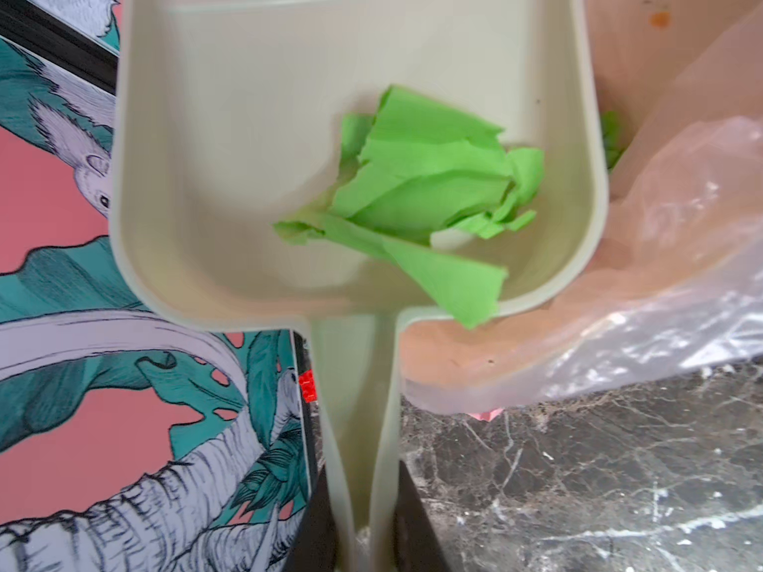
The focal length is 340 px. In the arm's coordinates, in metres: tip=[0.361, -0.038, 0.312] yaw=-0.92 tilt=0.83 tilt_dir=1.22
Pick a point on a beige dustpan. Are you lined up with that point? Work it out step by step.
Beige dustpan: at (258, 154)
Spot straight below the gripper: (505, 392)
Offset right in the image ≈ -0.026 m
Offset up in the image ≈ 0.091 m
Image right, in the arm's axes = (cos(yaw), sin(yaw)) = (cos(-0.92), sin(-0.92)) = (0.606, -0.796)
Image up, in the arm's axes = (-sin(yaw), cos(yaw)) = (0.796, 0.606)
Move = offset right × image right + offset up × image up = -0.026 × (0.606, -0.796) + 0.091 × (0.796, 0.606) = (0.057, 0.076) m
New position = tip + move = (0.361, -0.038) + (0.057, 0.076) = (0.418, 0.038) m
Length of the move = √(0.057² + 0.076²) = 0.095 m
Lined up (within 0.02 m)? 0.095 ≥ 0.02, so no
